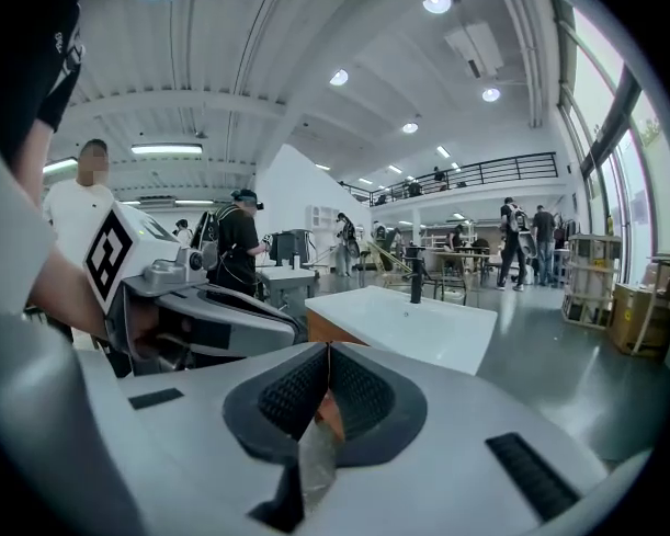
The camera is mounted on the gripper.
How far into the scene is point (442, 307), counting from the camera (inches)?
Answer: 21
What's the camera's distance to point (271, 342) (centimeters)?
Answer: 11
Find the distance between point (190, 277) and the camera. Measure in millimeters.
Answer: 117
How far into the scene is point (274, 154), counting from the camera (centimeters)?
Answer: 240
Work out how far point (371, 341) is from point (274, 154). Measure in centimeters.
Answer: 316
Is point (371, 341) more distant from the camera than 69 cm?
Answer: Nope
